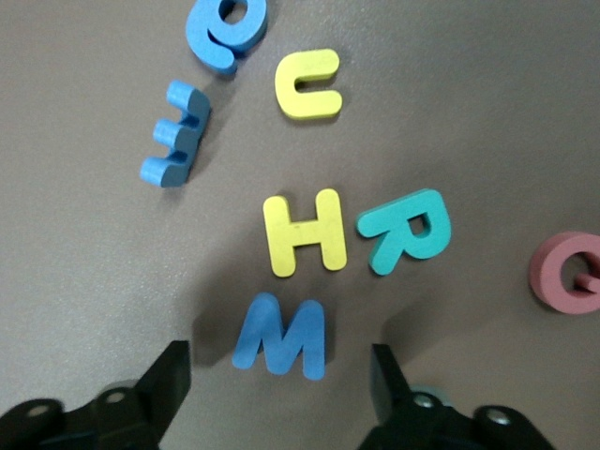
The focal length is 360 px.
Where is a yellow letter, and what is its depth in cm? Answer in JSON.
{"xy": [286, 234], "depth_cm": 14.1}
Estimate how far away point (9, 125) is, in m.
0.144
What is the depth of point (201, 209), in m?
0.147
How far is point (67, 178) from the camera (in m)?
0.146
